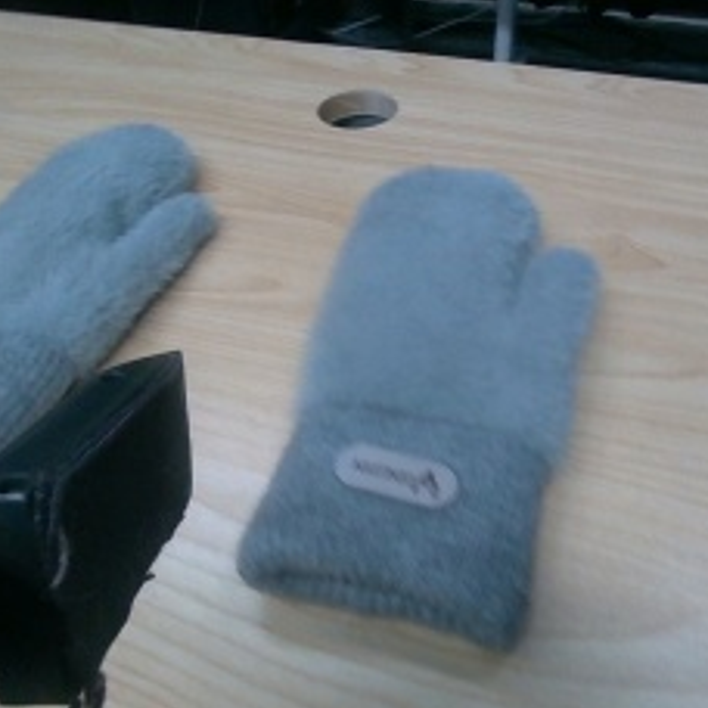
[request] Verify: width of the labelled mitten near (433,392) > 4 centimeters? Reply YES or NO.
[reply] YES
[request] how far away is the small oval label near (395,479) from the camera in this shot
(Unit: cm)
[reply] 20.0
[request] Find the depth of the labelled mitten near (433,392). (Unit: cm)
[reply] 22.5
